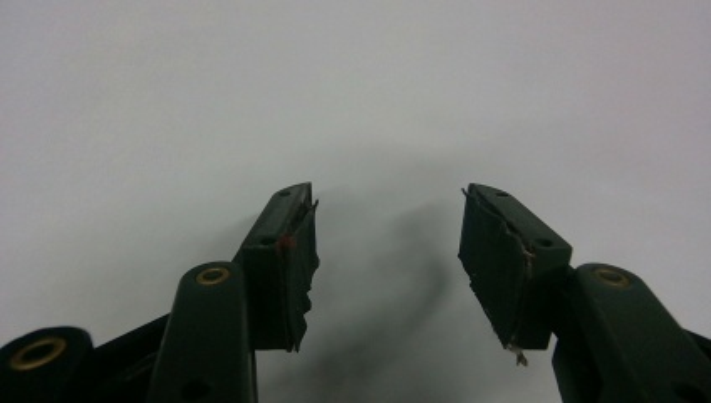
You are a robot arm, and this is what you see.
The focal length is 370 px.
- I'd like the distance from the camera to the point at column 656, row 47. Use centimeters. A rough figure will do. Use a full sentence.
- Looking through the camera, the point at column 656, row 47 is about 16 cm away.
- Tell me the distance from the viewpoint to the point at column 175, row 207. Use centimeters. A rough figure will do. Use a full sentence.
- The point at column 175, row 207 has a depth from the camera of 12 cm.
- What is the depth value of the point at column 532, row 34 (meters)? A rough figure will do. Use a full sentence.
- From the lens, the point at column 532, row 34 is about 0.16 m away.
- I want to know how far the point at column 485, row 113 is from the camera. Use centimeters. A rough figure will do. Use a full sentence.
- Relative to the camera, the point at column 485, row 113 sits at a depth of 14 cm.
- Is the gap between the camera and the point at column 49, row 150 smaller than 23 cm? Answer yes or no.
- Yes.
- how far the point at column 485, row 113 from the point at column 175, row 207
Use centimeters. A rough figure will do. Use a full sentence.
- The vector from the point at column 485, row 113 to the point at column 175, row 207 has a length of 12 cm.
